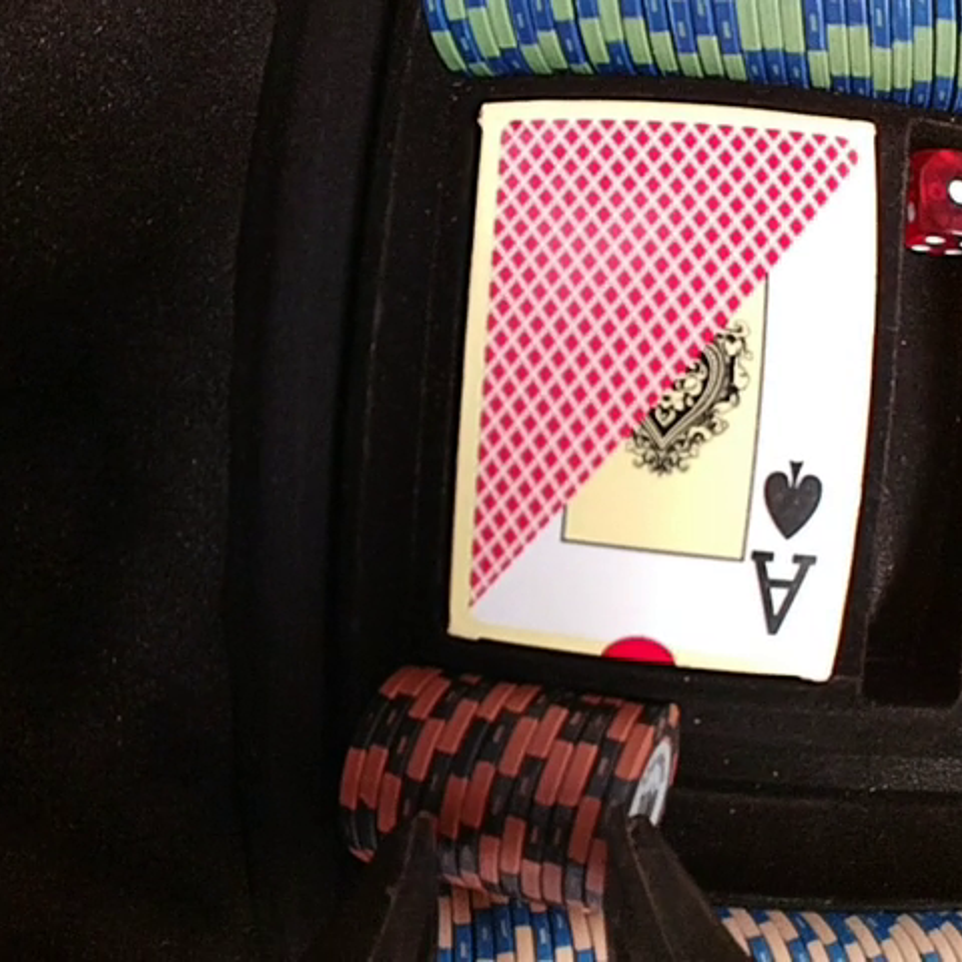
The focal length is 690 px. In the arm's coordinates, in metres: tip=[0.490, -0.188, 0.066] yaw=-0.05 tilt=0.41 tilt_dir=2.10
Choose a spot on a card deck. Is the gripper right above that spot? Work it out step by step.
Card deck: pixel (662, 383)
Going straight down, the gripper lands at: (524, 839)
Gap right in the image ~ 0.019 m
Gap up in the image ~ 0.068 m
Image right, in the arm's axes = (cos(yaw), sin(yaw)) = (cos(-0.05), sin(-0.05)) = (0.999, -0.050)
Image up, in the arm's axes = (-sin(yaw), cos(yaw)) = (0.050, 0.999)
Move = gap right * image right + gap up * image up = 0.019 * (0.999, -0.050) + 0.068 * (0.050, 0.999) = (0.022, 0.067) m
Target = tip + move = (0.490, -0.188) + (0.022, 0.067) = (0.512, -0.121) m
Distance to move = sqrt(0.022**2 + 0.067**2) = 0.071 m
Lined up (within 0.02 m)? 0.071 >= 0.02, so no
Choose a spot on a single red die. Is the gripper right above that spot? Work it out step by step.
Single red die: pixel (952, 201)
Going straight down, the gripper lands at: (524, 839)
Gap right in the image ~ 0.071 m
Gap up in the image ~ 0.100 m
Image right, in the arm's axes = (cos(yaw), sin(yaw)) = (cos(-0.05), sin(-0.05)) = (0.999, -0.050)
Image up, in the arm's axes = (-sin(yaw), cos(yaw)) = (0.050, 0.999)
Move = gap right * image right + gap up * image up = 0.071 * (0.999, -0.050) + 0.100 * (0.050, 0.999) = (0.076, 0.096) m
Target = tip + move = (0.490, -0.188) + (0.076, 0.096) = (0.566, -0.092) m
Distance to move = sqrt(0.076**2 + 0.096**2) = 0.122 m
Lined up (within 0.02 m)? 0.122 >= 0.02, so no
